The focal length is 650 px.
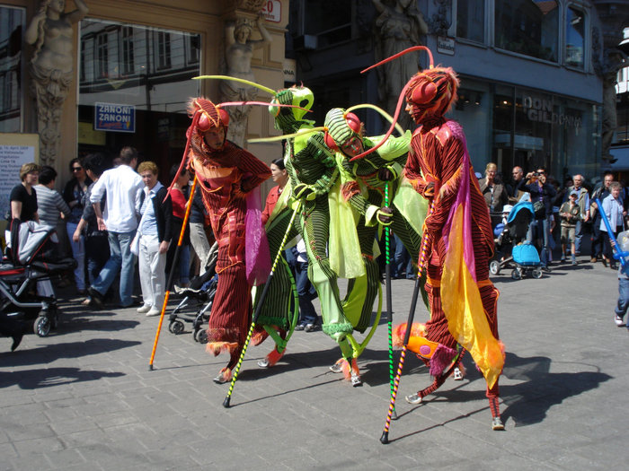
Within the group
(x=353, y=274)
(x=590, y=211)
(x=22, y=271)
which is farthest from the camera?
(x=590, y=211)

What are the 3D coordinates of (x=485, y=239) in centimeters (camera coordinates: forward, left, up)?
(443, -116, -3)

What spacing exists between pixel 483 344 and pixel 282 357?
2.29m

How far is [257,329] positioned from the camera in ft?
18.4

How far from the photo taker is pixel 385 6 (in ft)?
49.7

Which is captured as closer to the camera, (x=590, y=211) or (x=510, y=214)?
(x=510, y=214)

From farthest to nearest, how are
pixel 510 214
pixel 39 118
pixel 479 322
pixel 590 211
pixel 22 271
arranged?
pixel 590 211
pixel 510 214
pixel 39 118
pixel 22 271
pixel 479 322

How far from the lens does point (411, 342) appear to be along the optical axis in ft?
14.7

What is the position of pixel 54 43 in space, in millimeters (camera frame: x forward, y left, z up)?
(9703, 3874, 2864)

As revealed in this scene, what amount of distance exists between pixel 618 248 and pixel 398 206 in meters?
3.28

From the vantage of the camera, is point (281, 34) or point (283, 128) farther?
point (281, 34)

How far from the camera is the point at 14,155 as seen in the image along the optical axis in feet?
29.0

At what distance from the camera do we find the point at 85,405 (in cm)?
458

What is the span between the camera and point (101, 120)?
1084 centimetres

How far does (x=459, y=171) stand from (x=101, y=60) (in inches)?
328

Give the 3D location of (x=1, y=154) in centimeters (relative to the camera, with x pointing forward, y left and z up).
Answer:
(875, 421, 109)

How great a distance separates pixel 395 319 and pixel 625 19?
18593 millimetres

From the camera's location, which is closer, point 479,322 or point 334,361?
point 479,322

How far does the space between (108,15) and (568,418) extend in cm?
953

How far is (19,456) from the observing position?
12.1 feet

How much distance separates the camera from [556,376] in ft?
17.7

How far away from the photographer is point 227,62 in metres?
11.6

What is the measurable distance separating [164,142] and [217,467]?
29.9 ft
